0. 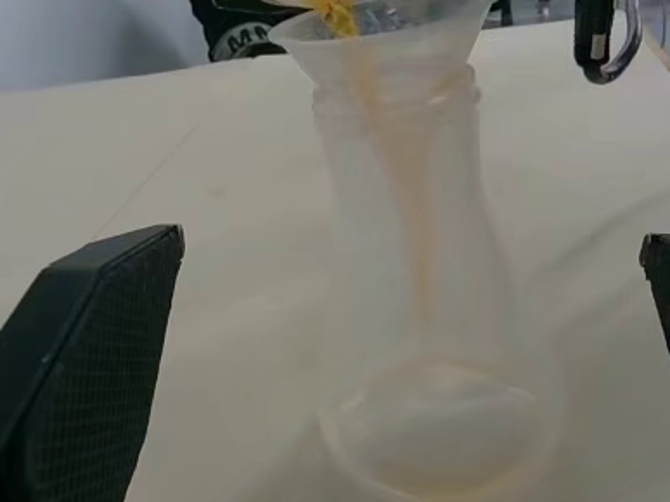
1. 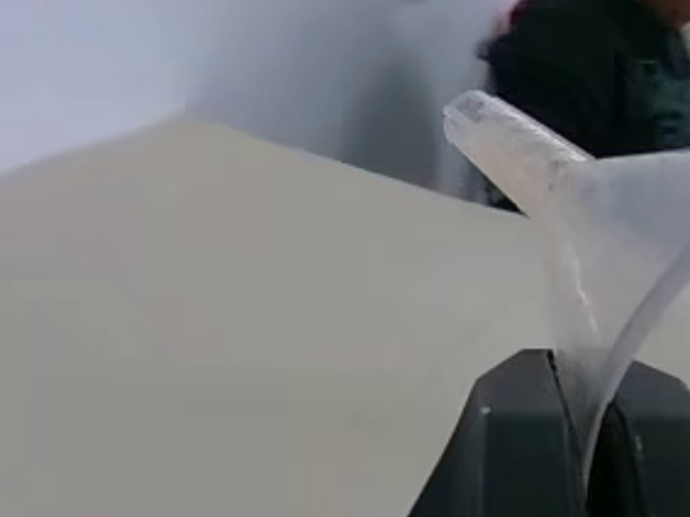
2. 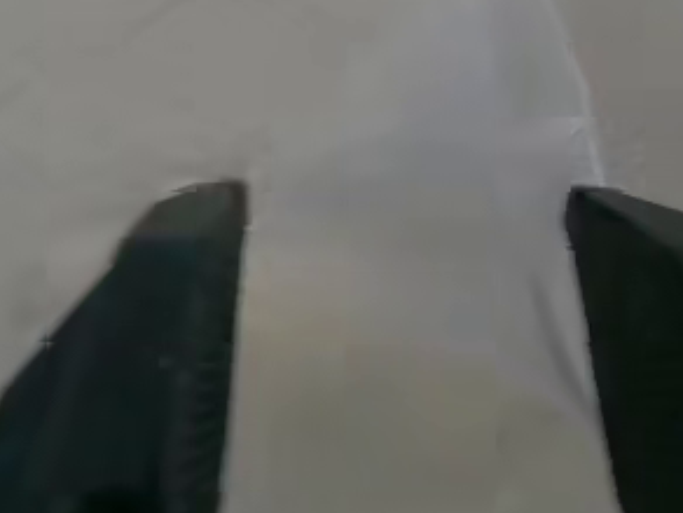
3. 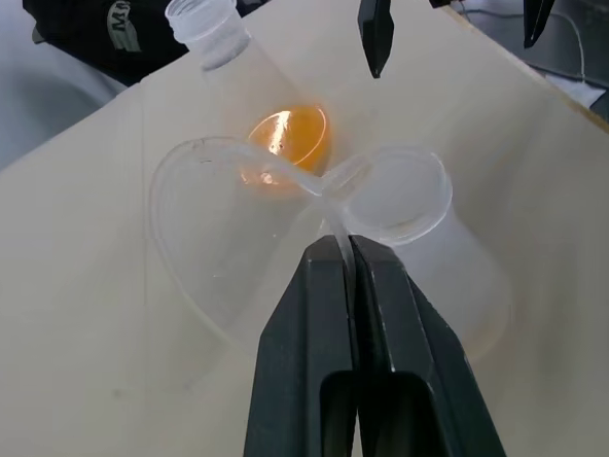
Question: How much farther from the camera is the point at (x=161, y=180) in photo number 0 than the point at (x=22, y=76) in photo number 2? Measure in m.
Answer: 0.317

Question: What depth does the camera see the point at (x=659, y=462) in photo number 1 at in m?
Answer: 0.068

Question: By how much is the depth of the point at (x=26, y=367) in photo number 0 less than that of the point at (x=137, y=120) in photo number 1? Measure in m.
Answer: 0.790

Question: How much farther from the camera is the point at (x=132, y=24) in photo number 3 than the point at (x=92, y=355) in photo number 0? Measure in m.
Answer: 0.801

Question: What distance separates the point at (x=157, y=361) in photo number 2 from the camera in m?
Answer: 0.067

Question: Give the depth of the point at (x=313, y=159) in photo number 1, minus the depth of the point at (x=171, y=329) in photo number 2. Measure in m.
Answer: 0.773

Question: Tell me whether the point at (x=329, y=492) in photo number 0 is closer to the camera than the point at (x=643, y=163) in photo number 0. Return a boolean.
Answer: True

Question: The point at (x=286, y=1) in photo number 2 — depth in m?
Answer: 0.164

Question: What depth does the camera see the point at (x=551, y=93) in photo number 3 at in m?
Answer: 0.305

